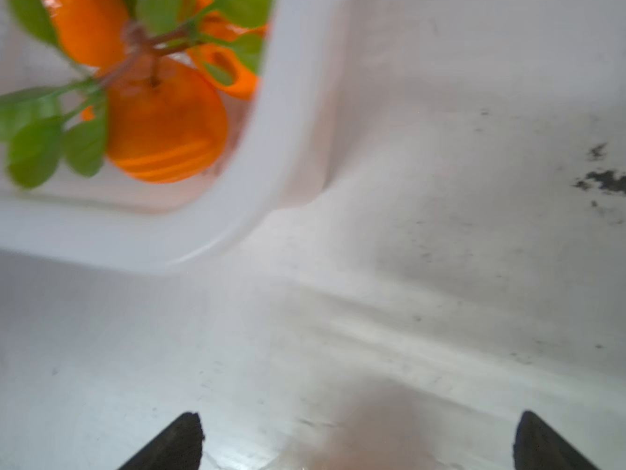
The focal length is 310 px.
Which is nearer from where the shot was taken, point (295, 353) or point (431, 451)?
point (431, 451)

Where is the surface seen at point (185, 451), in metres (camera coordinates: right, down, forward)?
(-0.034, 0.056, 0.090)

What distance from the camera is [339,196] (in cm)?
17.4

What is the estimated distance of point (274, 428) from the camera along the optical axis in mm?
171

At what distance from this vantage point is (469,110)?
6.00 inches

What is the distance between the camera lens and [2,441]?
25.4cm

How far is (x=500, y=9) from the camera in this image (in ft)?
0.504

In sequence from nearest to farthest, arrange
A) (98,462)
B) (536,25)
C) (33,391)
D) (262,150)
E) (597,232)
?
1. (262,150)
2. (597,232)
3. (536,25)
4. (98,462)
5. (33,391)

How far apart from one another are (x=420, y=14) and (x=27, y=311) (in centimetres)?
32.7

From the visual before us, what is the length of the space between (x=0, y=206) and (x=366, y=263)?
0.432 ft

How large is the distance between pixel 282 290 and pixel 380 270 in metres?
0.057

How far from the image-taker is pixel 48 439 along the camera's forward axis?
0.236 meters

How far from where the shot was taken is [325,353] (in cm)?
16.5

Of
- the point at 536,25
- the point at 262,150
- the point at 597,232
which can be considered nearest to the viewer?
the point at 262,150

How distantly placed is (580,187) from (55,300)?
13.09 inches

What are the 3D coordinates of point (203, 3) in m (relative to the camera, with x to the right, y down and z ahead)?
(-0.043, -0.088, 0.141)

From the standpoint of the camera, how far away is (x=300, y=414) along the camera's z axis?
16.6cm

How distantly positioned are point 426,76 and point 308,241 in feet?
0.341

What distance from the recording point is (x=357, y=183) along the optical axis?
17.1 cm

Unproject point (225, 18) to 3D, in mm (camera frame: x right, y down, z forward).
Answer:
(-34, -81, 137)

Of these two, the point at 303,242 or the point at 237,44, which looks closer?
the point at 237,44

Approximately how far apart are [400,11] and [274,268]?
151 millimetres

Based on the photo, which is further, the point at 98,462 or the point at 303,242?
the point at 98,462
